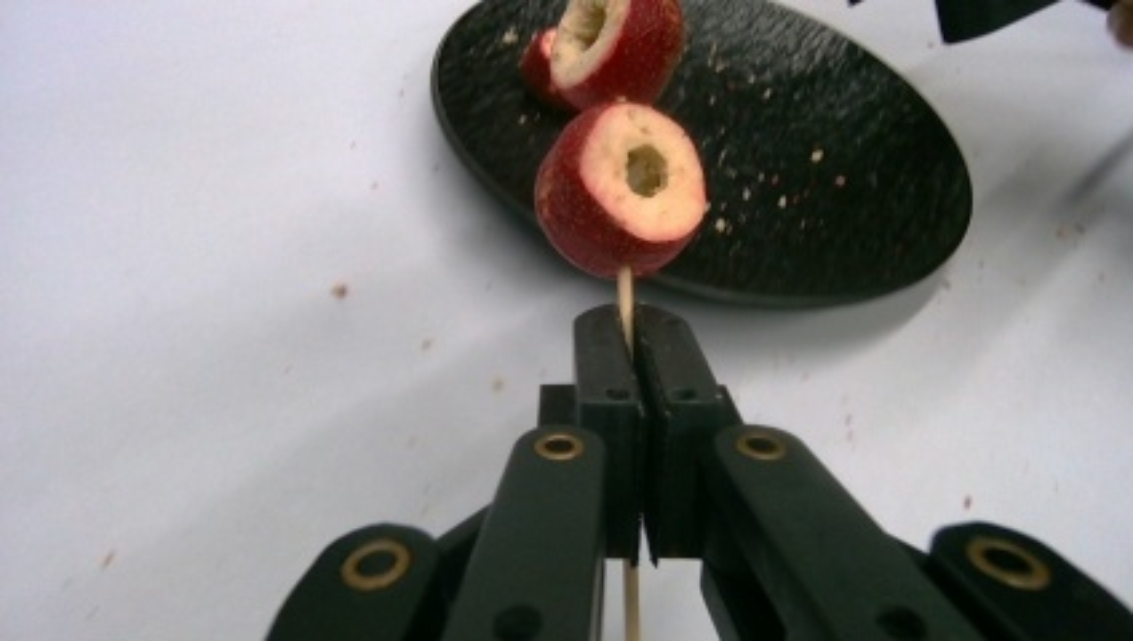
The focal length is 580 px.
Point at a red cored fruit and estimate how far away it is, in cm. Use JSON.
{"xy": [618, 41], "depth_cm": 9.5}
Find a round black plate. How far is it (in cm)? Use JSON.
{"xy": [840, 185], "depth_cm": 22.2}
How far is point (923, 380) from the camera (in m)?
0.185
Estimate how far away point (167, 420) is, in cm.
14.3
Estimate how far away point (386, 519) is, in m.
0.136
